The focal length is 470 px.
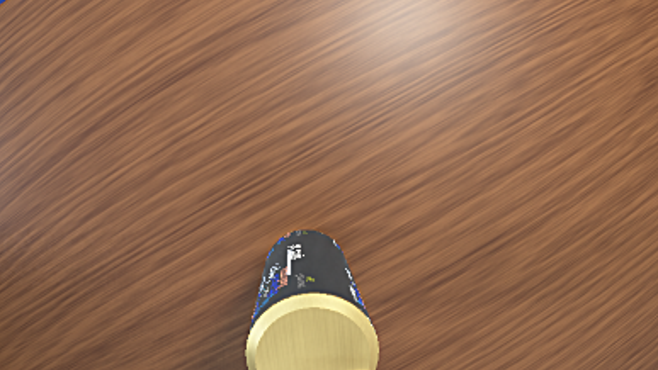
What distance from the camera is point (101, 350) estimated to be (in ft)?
0.98

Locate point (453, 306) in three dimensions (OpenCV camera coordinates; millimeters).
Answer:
(89, 85, 314)

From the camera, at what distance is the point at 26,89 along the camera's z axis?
10.90 inches

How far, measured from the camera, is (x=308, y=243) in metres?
0.26

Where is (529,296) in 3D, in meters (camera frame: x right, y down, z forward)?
(0.150, 0.080, 0.319)

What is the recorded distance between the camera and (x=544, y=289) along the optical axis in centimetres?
31.9

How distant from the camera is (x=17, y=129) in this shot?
0.916 ft

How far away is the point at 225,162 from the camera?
0.29 m

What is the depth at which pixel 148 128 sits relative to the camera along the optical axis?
0.29 m

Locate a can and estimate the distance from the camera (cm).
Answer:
(308,325), 16.9 cm

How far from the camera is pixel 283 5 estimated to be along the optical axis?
286 mm
